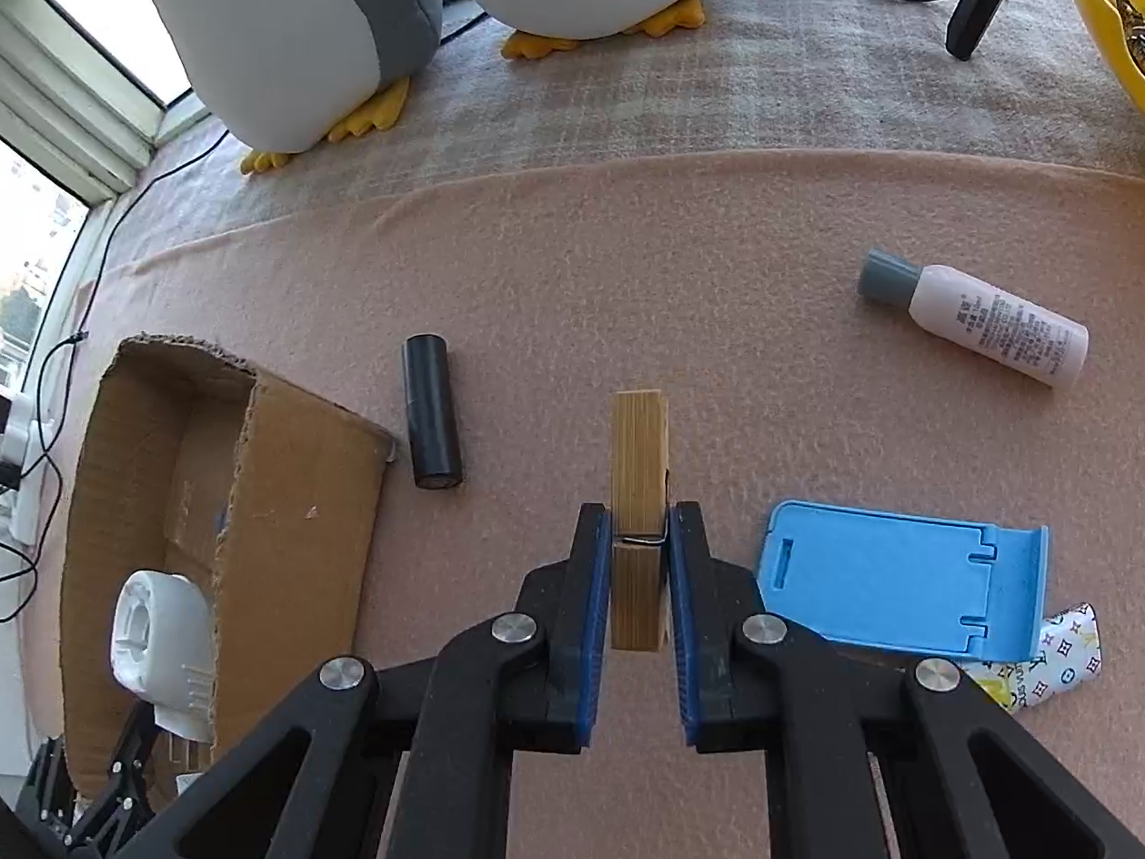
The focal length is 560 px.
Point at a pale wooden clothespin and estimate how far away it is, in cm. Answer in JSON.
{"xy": [639, 479], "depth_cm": 11.7}
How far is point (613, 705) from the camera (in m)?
0.14
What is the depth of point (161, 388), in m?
0.21
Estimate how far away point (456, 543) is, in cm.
17.1
